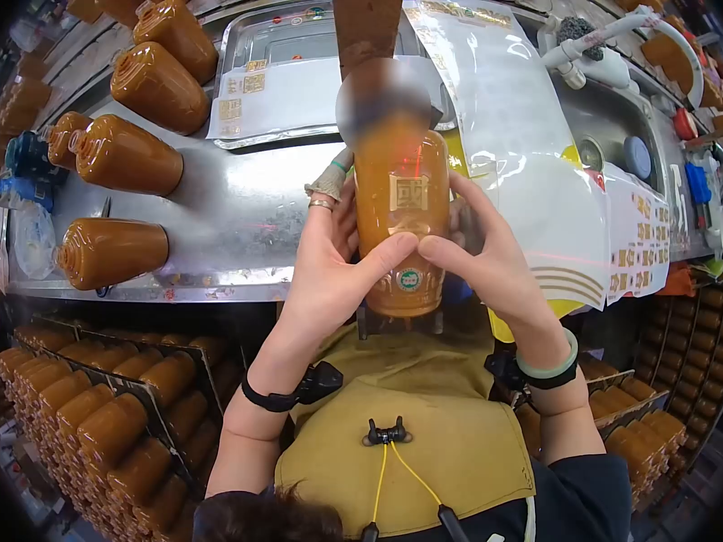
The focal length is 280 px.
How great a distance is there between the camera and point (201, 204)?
1.124 ft

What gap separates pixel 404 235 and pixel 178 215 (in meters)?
0.340

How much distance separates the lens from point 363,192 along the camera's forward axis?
0.228m

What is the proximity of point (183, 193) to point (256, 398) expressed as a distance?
0.992 ft

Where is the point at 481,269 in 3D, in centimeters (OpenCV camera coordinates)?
(9.5, -0.1, 20.5)

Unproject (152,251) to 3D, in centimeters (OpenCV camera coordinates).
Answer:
(-31.3, -2.6, 32.9)

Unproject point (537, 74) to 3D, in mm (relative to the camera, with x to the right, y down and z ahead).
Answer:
(280, -313, 293)

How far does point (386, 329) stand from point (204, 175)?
33.1 centimetres

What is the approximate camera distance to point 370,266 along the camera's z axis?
0.678ft

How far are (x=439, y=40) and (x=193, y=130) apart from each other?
0.379m

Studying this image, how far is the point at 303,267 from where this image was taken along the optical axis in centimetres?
21.3

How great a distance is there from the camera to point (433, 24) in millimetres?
273

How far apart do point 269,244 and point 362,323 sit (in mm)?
154

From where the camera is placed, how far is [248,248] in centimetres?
34.4

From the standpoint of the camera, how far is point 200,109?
299 mm

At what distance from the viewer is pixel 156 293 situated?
348 millimetres

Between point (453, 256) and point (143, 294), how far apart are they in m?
0.449

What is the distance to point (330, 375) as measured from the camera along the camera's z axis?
0.297 metres
